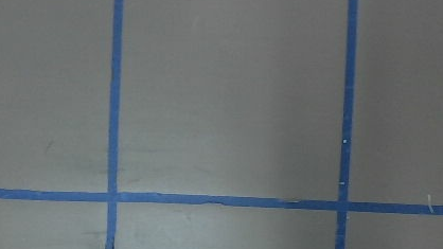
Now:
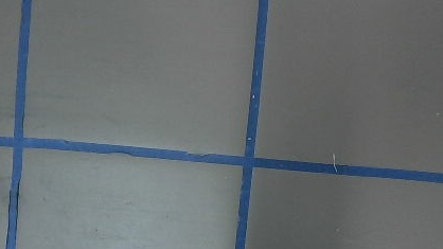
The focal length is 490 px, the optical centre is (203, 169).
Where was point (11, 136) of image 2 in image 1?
[104, 191]
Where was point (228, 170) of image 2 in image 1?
[322, 215]
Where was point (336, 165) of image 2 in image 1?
[432, 206]
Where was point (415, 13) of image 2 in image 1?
out of view
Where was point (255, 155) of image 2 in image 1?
[349, 199]
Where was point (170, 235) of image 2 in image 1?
out of view
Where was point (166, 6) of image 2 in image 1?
[254, 57]
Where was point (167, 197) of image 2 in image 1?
[262, 245]
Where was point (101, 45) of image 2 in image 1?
[190, 97]
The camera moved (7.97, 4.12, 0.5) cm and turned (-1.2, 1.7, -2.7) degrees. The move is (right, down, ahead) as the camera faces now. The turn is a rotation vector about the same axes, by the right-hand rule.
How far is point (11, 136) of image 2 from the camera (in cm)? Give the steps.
In image 1: (104, 191)
Lens distortion: small
With the camera's turn undone = (104, 191) rotated by (1.2, -1.7, 2.7) degrees = (88, 176)
Parallax in x = 88 - 11 = 77 px
Pixels from centre = 88 - 203 = -115 px
Depth = (focal length * move right - pixels from centre * move ahead) / parallax = (490 * 7.97 - (-115) * 0.5) / 77 = (3905.3 - (-57.5)) / 77 = 3962.8 / 77 = 51.5 cm
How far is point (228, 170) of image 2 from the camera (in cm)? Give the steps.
In image 1: (322, 215)
Lens distortion: small
With the camera's turn undone = (322, 215) rotated by (1.2, -1.7, 2.7) degrees = (304, 210)
Parallax in x = 304 - 228 = 76 px
Pixels from centre = 304 - 203 = 101 px
Depth = (focal length * move right - pixels from centre * move ahead) / parallax = (490 * 7.97 - 101 * 0.5) / 76 = (3905.3 - 50.5) / 76 = 3854.8 / 76 = 50.7 cm
